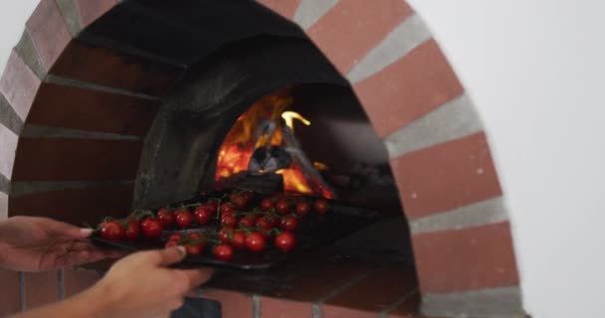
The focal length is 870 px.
**Estimate how far from the lens the red brick near <92, 110> is.**
Estimated at 1.21 m.

